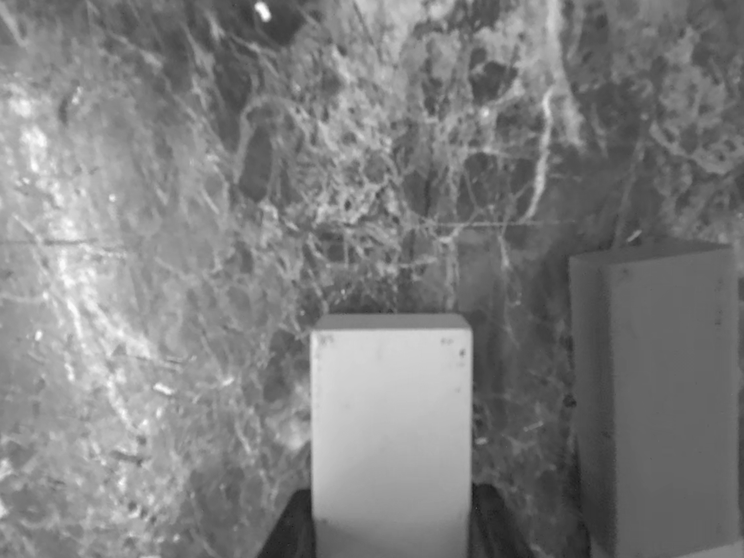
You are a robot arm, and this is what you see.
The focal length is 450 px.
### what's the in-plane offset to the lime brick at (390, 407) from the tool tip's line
0.001 metres left, 0.028 metres up.

